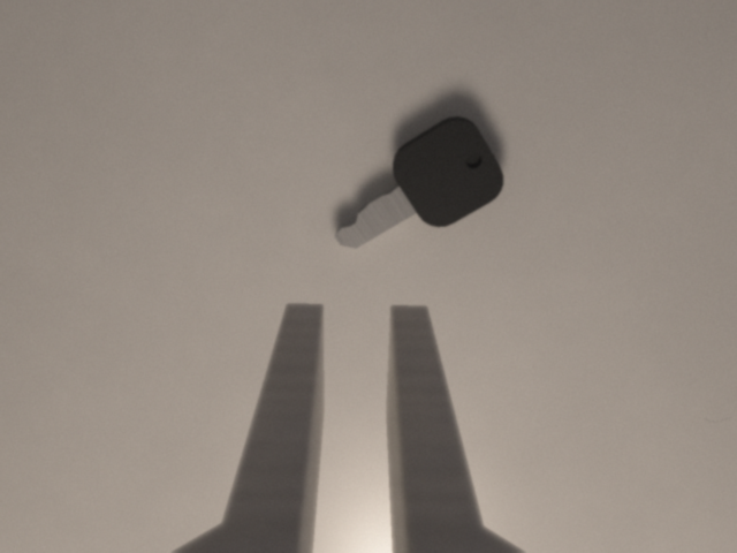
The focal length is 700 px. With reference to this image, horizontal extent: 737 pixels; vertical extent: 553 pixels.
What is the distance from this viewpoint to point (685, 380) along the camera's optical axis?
0.667ft

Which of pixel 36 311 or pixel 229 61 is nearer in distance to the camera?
pixel 229 61

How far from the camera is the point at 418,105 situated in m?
0.168

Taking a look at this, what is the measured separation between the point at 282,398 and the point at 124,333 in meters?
0.129

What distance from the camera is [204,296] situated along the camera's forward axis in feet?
0.633

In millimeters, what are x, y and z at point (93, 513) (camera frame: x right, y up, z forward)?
(-91, -78, 231)

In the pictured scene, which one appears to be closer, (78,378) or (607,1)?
(607,1)

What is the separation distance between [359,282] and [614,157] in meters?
0.073

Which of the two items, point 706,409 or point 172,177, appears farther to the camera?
point 706,409

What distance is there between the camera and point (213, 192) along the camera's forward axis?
0.179 meters

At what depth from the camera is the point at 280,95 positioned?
0.550ft

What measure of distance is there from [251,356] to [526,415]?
0.084m

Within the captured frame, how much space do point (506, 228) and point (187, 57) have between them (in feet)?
0.295

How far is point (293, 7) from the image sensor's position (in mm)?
159

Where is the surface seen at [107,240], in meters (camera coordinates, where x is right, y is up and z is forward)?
(-0.070, 0.010, 0.186)

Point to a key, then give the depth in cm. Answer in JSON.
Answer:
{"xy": [431, 182], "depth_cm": 17.3}

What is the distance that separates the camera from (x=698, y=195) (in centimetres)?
17.7

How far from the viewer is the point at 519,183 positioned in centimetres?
17.7
